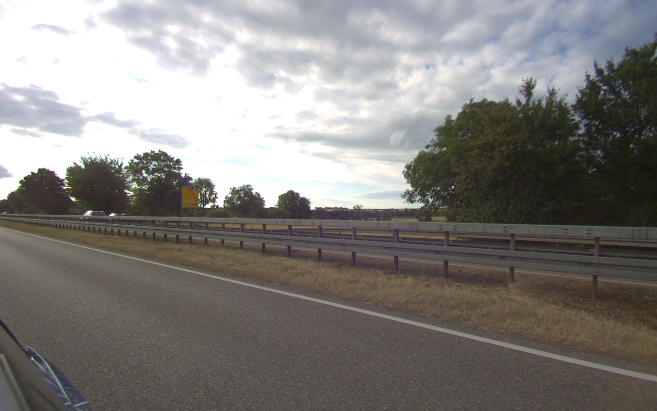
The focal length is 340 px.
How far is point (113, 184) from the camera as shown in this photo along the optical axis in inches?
2394

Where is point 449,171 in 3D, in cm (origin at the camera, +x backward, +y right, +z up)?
(-2352, 868, 218)

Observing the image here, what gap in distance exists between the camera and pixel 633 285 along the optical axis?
6415 millimetres

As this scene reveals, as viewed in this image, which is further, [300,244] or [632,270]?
[300,244]

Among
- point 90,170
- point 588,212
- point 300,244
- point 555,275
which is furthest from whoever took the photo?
point 90,170

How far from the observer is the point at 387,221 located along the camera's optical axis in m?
8.58

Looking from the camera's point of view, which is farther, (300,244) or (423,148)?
(423,148)

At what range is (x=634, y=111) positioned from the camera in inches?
558

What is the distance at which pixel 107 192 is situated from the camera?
59024 millimetres

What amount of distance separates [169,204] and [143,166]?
7.04m

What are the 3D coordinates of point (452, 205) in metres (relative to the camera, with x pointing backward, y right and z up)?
(-25.19, 9.49, -0.09)

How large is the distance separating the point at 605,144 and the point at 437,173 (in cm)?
894

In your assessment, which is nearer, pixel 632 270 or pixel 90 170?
pixel 632 270

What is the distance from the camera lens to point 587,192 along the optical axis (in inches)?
637

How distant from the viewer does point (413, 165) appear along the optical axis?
27.1m

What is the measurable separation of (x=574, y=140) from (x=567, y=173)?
1.70 meters

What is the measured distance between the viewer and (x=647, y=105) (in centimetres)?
1419

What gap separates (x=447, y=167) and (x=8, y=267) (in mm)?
22709

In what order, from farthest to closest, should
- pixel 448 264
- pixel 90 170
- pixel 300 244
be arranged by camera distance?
pixel 90 170
pixel 300 244
pixel 448 264

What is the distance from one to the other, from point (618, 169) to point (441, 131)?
11.9 meters

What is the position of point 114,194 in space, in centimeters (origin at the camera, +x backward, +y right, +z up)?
(-6236, -3824, 177)

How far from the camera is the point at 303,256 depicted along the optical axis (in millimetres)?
11261

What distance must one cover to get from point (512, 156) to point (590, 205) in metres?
4.19
